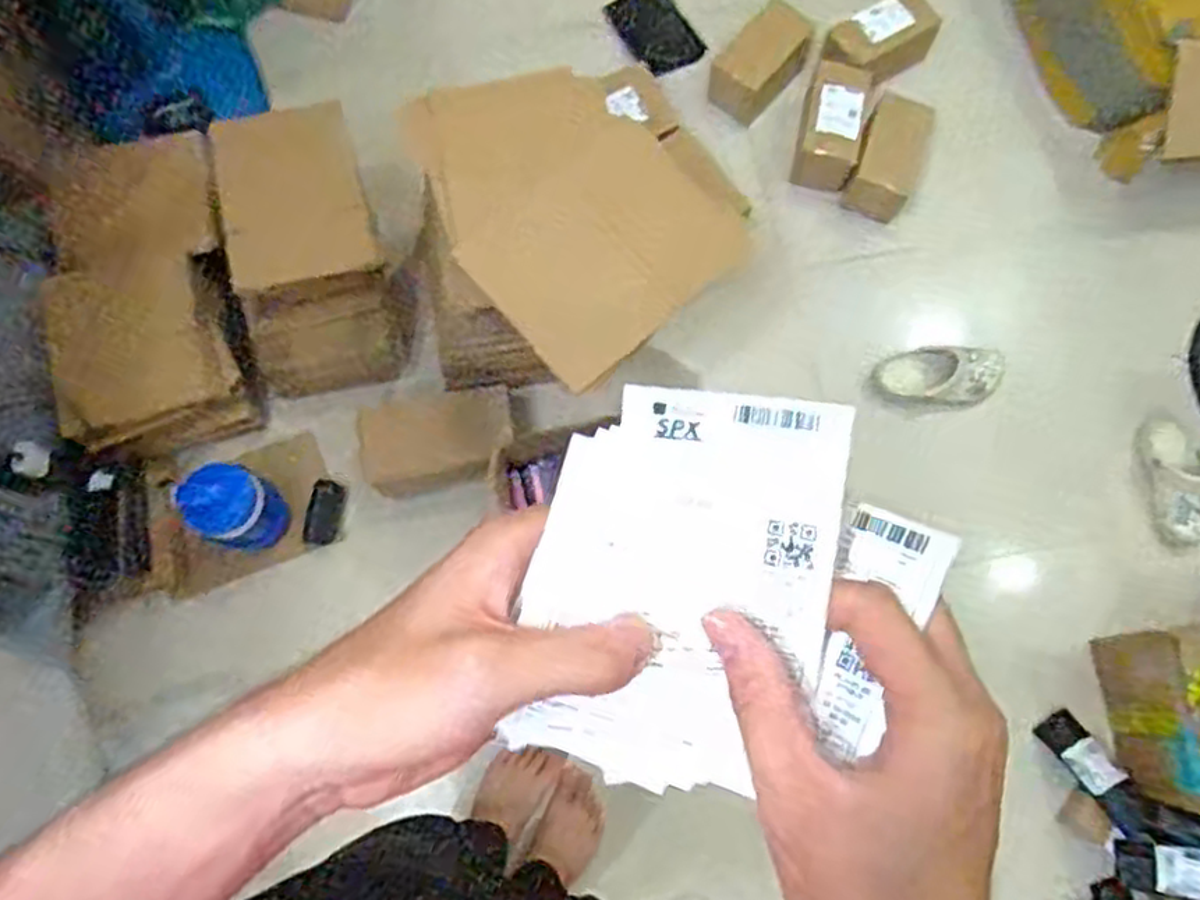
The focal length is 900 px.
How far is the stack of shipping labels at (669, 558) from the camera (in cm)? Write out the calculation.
Opposite edges: (708, 390), (648, 791)
True size ≈ 13.8 cm
Size in pixels = sqrt((708 - 648)^2 + (791 - 390)^2) = 405 px
Distance from the camera = focal length * true size / size in pixels = 900 * 13.8 / 405 = 30.7 cm
